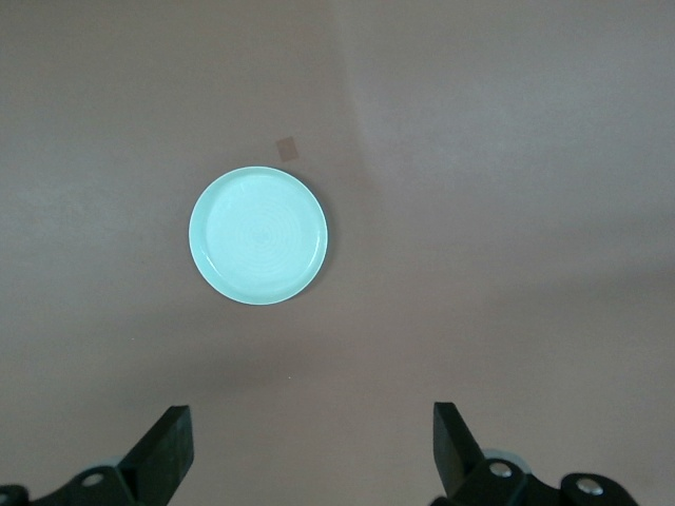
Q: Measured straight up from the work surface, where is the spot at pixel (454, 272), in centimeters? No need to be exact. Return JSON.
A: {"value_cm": 0}
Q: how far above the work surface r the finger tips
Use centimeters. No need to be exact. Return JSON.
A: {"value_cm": 40}
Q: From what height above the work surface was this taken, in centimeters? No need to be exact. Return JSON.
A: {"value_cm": 56}
